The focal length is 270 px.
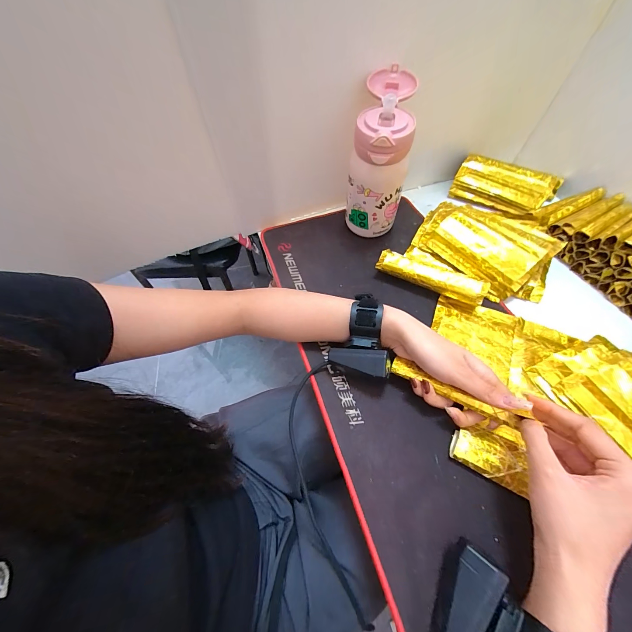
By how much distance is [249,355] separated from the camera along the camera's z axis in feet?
3.892

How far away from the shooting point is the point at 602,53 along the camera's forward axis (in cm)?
41.6

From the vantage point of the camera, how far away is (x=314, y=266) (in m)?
0.447

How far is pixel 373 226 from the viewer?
44.6 centimetres

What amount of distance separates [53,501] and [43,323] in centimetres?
11.7

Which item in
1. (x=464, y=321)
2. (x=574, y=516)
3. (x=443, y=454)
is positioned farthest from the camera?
(x=464, y=321)

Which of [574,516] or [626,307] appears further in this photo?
[626,307]

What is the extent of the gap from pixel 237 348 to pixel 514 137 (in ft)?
3.640

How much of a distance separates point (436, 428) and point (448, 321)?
0.479ft

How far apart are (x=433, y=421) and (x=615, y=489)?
0.138 m

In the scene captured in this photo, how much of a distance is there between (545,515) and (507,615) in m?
0.073

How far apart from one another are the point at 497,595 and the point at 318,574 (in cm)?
21.7

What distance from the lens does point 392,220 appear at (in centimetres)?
44.8

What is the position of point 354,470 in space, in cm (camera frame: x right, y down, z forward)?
(4.0, 16.2, 28.4)

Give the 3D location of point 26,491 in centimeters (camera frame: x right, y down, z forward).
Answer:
(-16.7, 10.1, 15.5)

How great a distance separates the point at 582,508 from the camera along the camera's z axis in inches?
7.56

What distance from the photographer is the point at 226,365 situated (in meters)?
1.153

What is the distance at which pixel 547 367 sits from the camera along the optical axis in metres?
0.314

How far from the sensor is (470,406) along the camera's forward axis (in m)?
0.279

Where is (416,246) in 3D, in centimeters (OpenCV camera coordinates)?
(16.5, -11.4, 44.5)

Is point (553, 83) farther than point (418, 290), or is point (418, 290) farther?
point (553, 83)

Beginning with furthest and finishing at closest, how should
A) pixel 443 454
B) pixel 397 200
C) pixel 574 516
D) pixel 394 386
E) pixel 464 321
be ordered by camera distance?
pixel 397 200 > pixel 464 321 > pixel 394 386 > pixel 443 454 > pixel 574 516

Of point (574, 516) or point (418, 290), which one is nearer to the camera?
point (574, 516)
